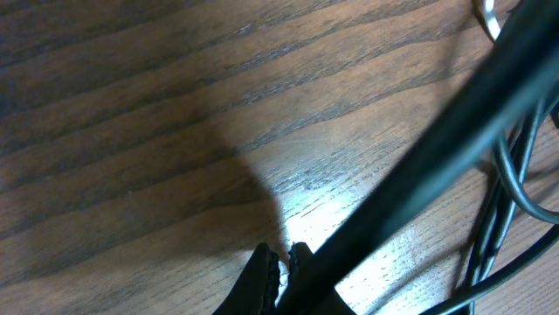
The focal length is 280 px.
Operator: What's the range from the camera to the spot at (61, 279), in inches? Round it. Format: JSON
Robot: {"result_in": 4}
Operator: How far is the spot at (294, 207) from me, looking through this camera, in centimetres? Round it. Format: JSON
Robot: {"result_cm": 10}
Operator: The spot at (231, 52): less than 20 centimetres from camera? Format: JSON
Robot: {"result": true}
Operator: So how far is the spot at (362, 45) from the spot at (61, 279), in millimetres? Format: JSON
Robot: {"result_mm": 128}
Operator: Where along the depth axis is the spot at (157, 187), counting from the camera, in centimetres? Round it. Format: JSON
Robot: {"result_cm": 9}
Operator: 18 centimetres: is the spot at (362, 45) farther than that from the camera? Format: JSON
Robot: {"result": false}
